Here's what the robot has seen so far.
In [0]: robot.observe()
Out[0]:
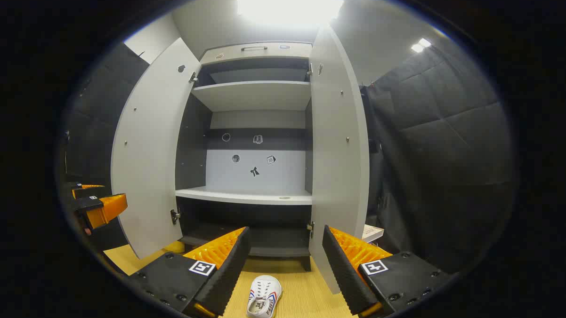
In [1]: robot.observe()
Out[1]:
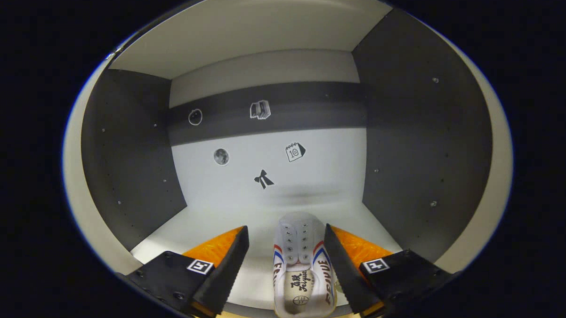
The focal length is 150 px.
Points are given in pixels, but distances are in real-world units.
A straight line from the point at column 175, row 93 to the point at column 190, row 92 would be 0.061 m long.
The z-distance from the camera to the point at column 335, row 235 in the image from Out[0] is 0.114 m.
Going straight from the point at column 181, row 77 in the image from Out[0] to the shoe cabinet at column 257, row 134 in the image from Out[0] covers 0.474 m.
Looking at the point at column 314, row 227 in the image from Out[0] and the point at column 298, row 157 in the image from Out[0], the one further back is the point at column 298, row 157 in the image from Out[0].
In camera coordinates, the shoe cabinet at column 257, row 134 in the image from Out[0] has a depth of 0.723 m.
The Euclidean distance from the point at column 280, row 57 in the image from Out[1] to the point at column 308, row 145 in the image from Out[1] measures 0.243 m.
